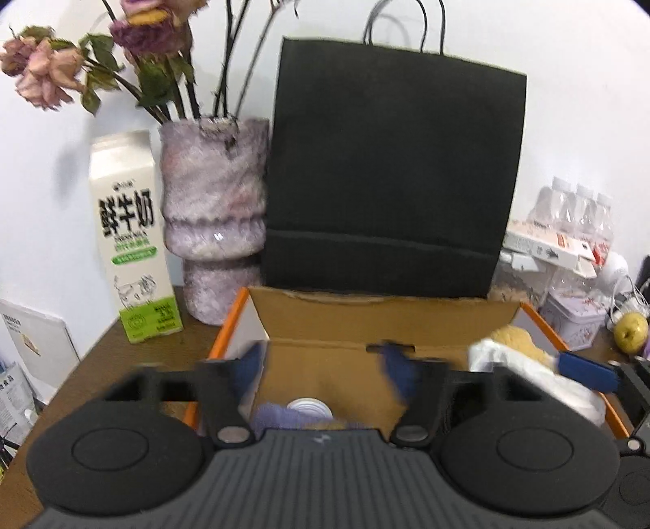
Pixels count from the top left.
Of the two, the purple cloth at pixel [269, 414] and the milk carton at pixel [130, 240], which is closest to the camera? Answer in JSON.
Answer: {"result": "purple cloth"}
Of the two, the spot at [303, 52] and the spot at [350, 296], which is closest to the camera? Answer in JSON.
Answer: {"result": "spot at [303, 52]"}
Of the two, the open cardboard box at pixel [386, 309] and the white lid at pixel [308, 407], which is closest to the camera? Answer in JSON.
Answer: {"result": "white lid"}
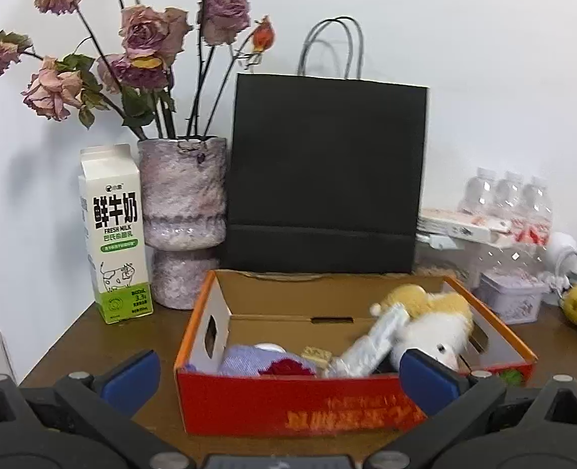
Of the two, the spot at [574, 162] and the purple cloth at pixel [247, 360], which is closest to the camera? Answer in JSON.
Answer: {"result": "purple cloth at pixel [247, 360]"}
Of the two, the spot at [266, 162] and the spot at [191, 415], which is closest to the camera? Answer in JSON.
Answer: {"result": "spot at [191, 415]"}
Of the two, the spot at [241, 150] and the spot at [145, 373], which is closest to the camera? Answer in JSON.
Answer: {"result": "spot at [145, 373]"}
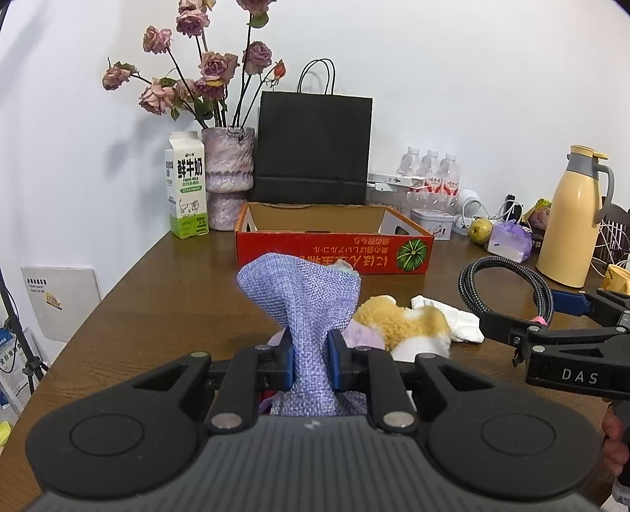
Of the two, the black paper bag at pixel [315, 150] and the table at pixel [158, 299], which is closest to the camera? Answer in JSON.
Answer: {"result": "table"}
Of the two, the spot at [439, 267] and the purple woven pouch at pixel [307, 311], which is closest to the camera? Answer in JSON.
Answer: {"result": "purple woven pouch at pixel [307, 311]"}
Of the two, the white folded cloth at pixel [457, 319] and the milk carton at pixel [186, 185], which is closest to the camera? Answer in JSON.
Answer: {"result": "white folded cloth"}
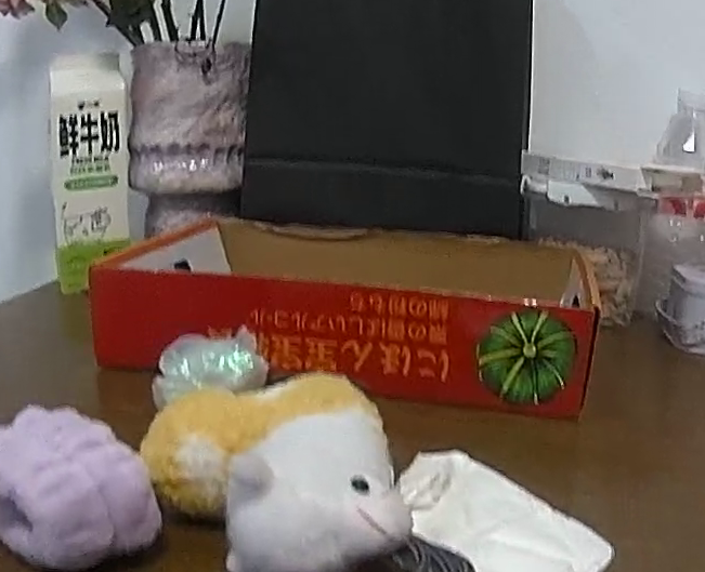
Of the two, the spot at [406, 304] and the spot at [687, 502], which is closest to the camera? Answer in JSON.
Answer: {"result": "spot at [687, 502]"}
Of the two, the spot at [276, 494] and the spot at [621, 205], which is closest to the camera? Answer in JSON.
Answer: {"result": "spot at [276, 494]"}
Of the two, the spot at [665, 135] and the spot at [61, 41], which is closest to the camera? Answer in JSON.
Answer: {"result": "spot at [665, 135]"}
